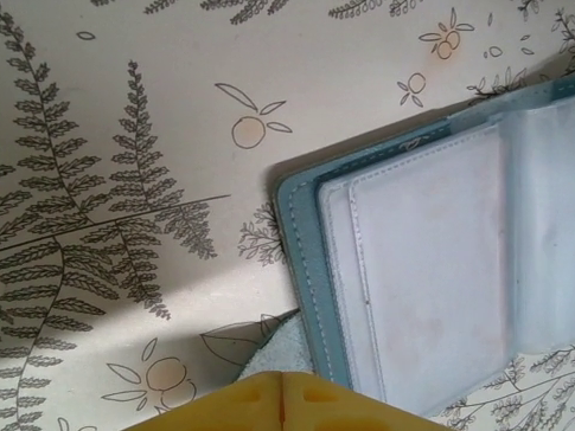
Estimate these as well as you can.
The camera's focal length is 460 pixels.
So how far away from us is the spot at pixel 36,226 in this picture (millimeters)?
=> 97 mm from the camera.
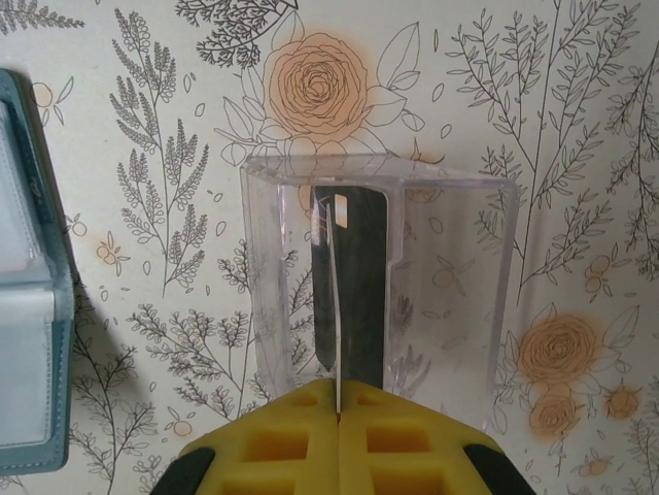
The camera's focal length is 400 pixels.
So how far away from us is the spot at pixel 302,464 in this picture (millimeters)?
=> 59 mm from the camera.
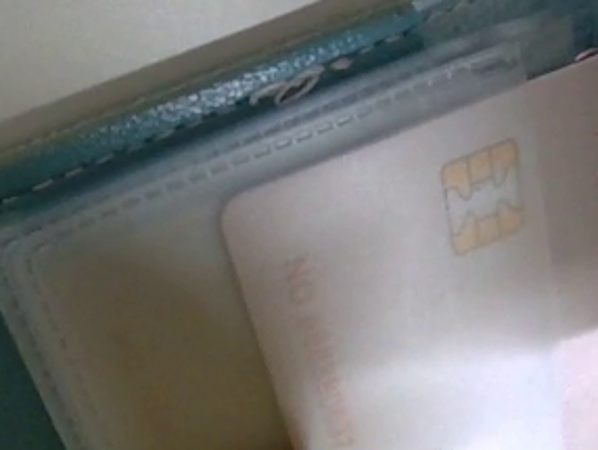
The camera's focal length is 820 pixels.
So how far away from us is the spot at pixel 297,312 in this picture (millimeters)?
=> 81 mm from the camera.
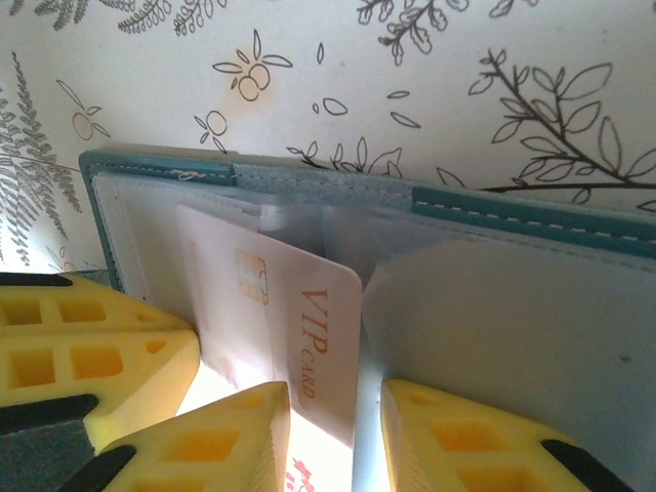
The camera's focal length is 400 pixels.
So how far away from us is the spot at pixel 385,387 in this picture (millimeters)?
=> 85 mm from the camera.
